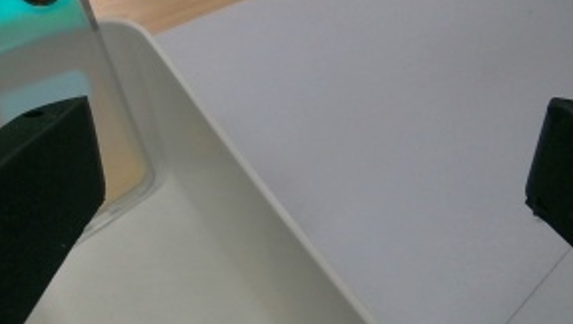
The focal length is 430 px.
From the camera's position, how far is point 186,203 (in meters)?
0.244

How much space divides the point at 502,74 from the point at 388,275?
0.207 metres

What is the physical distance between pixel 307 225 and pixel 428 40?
0.208m

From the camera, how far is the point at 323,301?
14.8 cm

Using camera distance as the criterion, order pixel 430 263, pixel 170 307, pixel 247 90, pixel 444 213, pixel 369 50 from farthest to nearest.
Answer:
pixel 369 50, pixel 247 90, pixel 444 213, pixel 430 263, pixel 170 307

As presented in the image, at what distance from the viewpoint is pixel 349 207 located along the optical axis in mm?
259

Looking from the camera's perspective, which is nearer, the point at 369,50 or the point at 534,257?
the point at 534,257

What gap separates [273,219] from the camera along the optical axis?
0.152 metres

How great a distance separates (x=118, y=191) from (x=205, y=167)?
0.235 ft

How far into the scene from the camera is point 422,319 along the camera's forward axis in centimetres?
22.5

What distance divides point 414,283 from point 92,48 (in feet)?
0.661

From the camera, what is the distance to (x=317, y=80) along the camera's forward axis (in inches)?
12.58

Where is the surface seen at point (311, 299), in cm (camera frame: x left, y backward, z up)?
(-0.9, -15.8, -5.0)

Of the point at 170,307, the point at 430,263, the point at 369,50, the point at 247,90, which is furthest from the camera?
the point at 369,50

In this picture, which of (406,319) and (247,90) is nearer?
(406,319)

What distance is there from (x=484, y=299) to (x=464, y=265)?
0.020 metres

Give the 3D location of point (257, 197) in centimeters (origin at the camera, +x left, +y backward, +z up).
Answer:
(1.0, -15.5, -1.3)

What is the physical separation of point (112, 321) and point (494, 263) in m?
0.207

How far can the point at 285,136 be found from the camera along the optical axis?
286mm

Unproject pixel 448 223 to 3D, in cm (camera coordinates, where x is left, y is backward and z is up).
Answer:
(-9.7, -26.0, -3.7)

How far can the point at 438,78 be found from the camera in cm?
33.4

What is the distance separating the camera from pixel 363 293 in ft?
0.754

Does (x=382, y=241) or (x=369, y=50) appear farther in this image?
(x=369, y=50)
